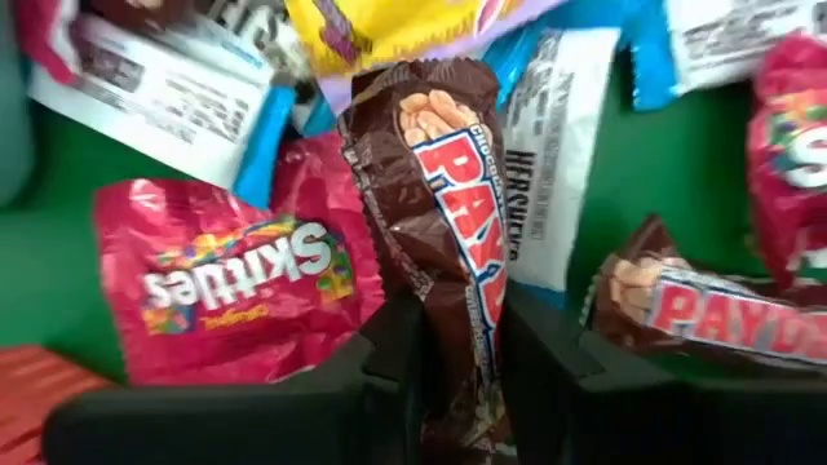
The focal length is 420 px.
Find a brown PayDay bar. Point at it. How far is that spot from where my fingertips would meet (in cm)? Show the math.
Where the fingertips would meet: pixel (451, 304), depth ~ 10.9 cm
Brown PayDay bar: pixel (669, 309), depth ~ 10.7 cm
Ahead = object depth - fingertip depth = 10.7 - 10.9 = -0.2 cm
Right of the fingertips ~ 5.6 cm
Down from the fingertips ~ 0.1 cm
Straight-line distance = sqrt(ahead**2 + right**2 + down**2) = sqrt((-0.2)**2 + 5.6**2 + 0.1**2) = 5.6 cm
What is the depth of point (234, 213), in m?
0.122
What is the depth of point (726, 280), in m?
0.107
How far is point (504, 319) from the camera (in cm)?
8.8
